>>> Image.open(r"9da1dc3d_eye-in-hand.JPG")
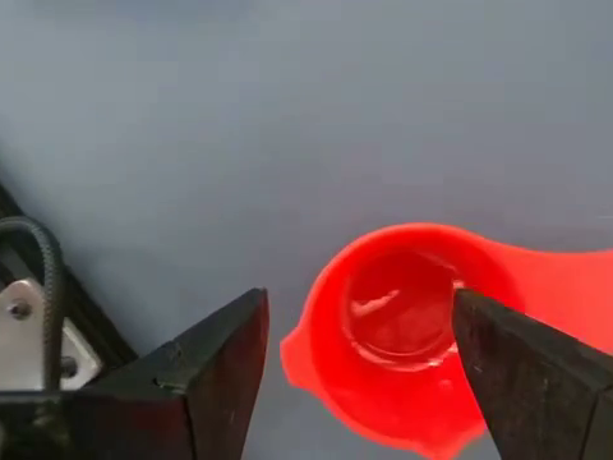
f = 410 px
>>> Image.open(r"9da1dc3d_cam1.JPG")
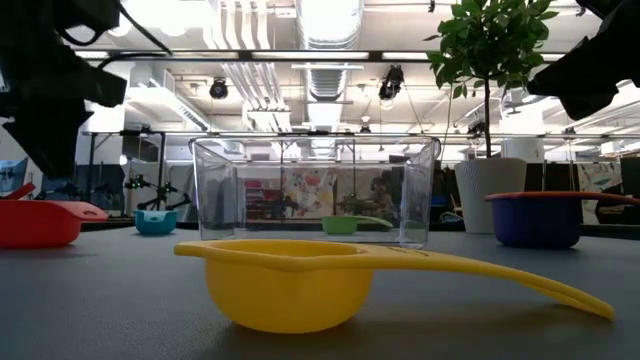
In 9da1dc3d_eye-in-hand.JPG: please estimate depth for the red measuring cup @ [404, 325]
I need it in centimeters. 18.0
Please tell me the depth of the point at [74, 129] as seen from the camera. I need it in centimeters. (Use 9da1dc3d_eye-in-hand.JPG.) 19.6
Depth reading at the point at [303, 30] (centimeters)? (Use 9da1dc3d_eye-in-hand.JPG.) 17.8
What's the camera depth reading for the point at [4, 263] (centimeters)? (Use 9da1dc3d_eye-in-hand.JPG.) 19.6
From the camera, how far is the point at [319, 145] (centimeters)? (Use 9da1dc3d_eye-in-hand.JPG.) 18.3
